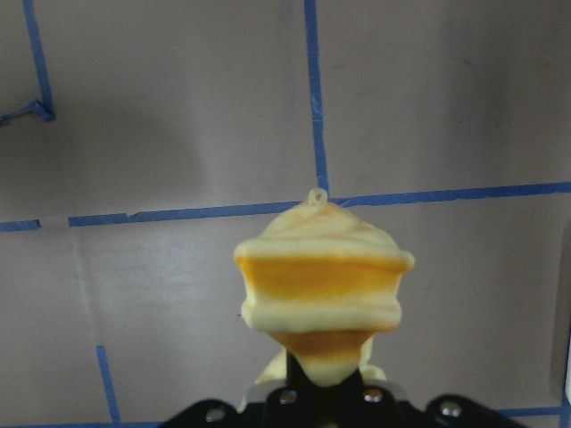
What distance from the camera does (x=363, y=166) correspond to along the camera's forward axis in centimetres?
37.9

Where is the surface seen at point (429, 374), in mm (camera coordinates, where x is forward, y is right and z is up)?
(429, 147, -167)

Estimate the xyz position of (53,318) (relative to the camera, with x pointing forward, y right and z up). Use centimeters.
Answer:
(43.4, -24.4, -11.0)

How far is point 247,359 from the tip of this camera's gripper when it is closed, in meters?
0.296

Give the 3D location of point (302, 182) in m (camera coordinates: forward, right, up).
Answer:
(0.385, 0.014, 0.029)

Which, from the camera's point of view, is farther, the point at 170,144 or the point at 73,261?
the point at 73,261

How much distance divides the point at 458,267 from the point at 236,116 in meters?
0.252

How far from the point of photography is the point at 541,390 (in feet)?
1.402

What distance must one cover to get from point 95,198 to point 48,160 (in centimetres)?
5.4

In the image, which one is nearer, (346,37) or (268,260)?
(268,260)

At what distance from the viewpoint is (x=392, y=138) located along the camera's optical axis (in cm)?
37.1

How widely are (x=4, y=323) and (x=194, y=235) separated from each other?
0.767 feet

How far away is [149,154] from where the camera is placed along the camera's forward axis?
38.5cm

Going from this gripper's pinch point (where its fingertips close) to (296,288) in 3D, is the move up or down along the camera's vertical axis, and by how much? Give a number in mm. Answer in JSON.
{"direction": "up", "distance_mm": 35}

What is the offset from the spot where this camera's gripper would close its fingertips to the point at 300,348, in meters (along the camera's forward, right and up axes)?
(-0.030, -0.008, 0.016)

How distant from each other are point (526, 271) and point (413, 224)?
120 mm

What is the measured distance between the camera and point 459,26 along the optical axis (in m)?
0.346

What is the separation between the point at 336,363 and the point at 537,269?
34.8cm

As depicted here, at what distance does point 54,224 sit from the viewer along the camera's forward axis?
40.6 cm

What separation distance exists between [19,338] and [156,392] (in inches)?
6.20

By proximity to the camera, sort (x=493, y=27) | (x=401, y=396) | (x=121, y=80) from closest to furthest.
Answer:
(x=401, y=396)
(x=493, y=27)
(x=121, y=80)

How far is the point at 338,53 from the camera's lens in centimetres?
35.6

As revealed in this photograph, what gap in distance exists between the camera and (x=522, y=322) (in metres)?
0.409

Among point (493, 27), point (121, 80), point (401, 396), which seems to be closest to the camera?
point (401, 396)

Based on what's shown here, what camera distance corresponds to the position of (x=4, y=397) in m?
0.462

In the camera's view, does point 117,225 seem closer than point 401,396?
No

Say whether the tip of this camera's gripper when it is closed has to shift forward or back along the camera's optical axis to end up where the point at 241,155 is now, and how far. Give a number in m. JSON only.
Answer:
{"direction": "forward", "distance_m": 0.222}
